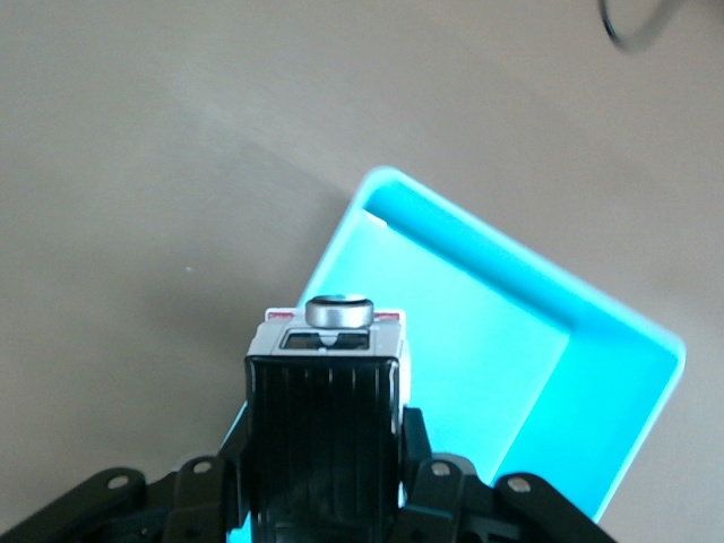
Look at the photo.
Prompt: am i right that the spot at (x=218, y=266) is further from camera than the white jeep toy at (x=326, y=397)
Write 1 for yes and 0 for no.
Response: 1

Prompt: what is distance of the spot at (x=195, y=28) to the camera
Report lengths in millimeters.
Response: 309 millimeters.

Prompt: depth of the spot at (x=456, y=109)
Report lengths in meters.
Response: 0.346 meters.

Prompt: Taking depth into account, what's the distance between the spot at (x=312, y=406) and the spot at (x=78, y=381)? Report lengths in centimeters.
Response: 27.8 centimeters.

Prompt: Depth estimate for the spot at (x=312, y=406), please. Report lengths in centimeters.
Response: 12.3 centimeters.

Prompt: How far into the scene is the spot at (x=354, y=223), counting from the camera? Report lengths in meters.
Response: 0.342 meters.

